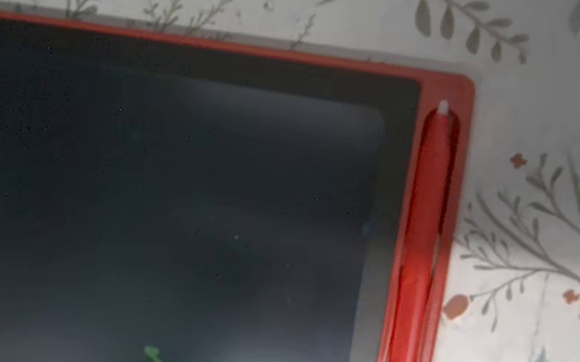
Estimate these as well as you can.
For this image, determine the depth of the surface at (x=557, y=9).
It's roughly 13.1 centimetres from the lens.
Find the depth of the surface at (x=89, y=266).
The camera is 18.4 centimetres from the surface at (x=89, y=266).
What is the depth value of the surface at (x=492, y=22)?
Approximately 13.7 centimetres.
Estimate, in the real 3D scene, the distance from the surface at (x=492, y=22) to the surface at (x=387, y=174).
Just about 5.0 centimetres.
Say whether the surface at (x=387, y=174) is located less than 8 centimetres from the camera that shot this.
No.
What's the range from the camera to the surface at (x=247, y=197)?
Roughly 16.2 centimetres.
